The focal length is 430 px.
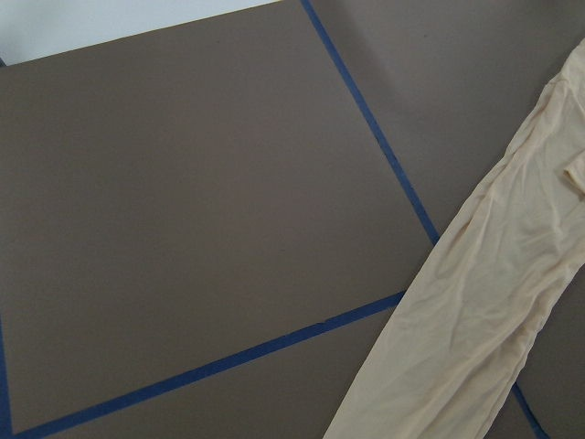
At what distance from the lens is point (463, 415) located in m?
0.343

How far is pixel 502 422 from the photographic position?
0.345m

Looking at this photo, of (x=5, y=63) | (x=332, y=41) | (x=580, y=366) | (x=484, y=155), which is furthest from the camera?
(x=5, y=63)

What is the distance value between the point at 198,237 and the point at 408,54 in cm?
32.8

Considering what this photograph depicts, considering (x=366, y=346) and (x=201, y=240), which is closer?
(x=366, y=346)

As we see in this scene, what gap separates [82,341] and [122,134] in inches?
8.35

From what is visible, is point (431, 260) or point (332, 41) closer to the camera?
point (431, 260)

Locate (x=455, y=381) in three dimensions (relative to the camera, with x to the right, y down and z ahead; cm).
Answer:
(13.5, 13.3, 35.3)

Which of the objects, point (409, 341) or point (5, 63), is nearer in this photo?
point (409, 341)

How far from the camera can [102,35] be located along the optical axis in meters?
0.642

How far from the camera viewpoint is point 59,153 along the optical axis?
0.436m

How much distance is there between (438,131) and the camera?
18.19 inches

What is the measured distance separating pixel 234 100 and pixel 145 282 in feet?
0.720

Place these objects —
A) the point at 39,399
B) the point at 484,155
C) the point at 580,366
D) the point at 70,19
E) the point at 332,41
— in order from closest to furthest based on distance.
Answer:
1. the point at 39,399
2. the point at 580,366
3. the point at 484,155
4. the point at 332,41
5. the point at 70,19

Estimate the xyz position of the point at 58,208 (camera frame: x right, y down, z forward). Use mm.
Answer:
(-227, -14, 411)

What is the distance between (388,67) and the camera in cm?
49.7

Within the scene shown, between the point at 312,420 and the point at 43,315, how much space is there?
24.7cm

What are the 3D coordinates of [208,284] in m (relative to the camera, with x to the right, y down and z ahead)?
(-0.076, 0.057, 0.385)

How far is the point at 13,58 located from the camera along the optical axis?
0.618 meters

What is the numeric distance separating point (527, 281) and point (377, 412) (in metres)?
0.186

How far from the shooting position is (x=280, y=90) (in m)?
0.479

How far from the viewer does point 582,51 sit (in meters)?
0.513

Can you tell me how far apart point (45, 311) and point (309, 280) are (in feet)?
0.766
